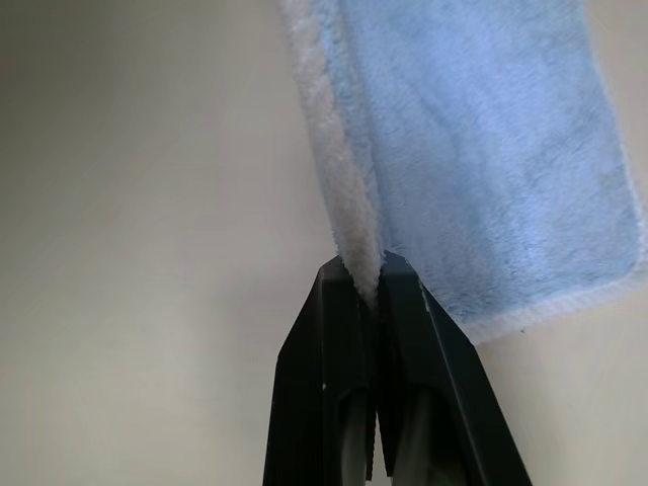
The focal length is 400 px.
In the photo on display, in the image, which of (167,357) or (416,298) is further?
(167,357)

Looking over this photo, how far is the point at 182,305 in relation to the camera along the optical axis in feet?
0.408

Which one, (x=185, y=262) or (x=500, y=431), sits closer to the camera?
(x=500, y=431)

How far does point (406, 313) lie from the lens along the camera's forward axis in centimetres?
6.7

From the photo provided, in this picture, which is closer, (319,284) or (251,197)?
(319,284)

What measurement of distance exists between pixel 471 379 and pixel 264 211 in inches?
3.46

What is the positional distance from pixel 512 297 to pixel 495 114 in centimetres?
5.6

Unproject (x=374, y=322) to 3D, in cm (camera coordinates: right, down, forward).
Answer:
(1.0, 1.4, 7.2)

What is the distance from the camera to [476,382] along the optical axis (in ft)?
0.201

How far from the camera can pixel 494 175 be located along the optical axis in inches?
4.71

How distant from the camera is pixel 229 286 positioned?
12.6cm

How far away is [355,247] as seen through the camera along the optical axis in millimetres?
77

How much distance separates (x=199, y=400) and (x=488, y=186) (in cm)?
10.8

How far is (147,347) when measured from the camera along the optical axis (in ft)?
0.407

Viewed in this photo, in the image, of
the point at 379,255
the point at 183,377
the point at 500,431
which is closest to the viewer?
the point at 500,431

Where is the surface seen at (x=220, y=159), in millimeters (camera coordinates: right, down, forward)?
(-33, -28, 134)

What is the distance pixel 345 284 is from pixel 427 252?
0.134 feet

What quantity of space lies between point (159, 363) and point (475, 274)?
98mm

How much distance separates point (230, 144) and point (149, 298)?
0.056 m

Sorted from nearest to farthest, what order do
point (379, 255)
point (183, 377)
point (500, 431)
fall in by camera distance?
point (500, 431), point (379, 255), point (183, 377)

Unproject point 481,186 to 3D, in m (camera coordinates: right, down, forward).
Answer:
(0.049, -0.017, 0.119)

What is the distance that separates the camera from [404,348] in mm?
63

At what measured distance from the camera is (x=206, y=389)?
4.76 inches
